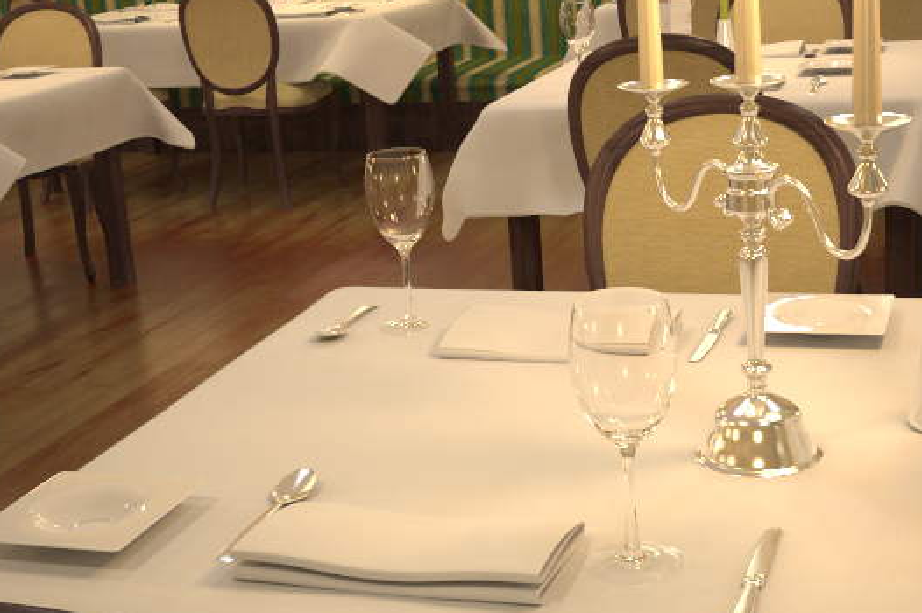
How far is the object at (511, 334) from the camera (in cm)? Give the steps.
Edge pixels: (437, 343), (568, 349)
Actual size ≈ 16.0 cm
Size in the image = √((568 - 437)² + (349 - 343)²) = 131 px
Focal length ≈ 1550 px
Depth = focal length × actual size / size in the image = 1550 × 16.0 / 131 = 189.3 cm
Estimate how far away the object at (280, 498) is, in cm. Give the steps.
Edge pixels: (218, 554), (315, 473)
Actual size ≈ 11.7 cm
Size in the image = √((315 - 218)² + (554 - 473)²) = 126 px
Depth = focal length × actual size / size in the image = 1550 × 11.7 / 126 = 143.9 cm
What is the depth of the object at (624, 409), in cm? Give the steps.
Edge pixels: (626, 288), (624, 580)
Actual size ≈ 23.7 cm
Size in the image = √((626 - 624)² + (580 - 288)²) = 292 px
Depth = focal length × actual size / size in the image = 1550 × 23.7 / 292 = 125.8 cm
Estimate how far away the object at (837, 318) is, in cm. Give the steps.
Edge pixels: (765, 315), (890, 315)
Actual size ≈ 15.0 cm
Size in the image = 890 - 765 = 125 px
Depth = focal length × actual size / size in the image = 1550 × 15.0 / 125 = 186.0 cm
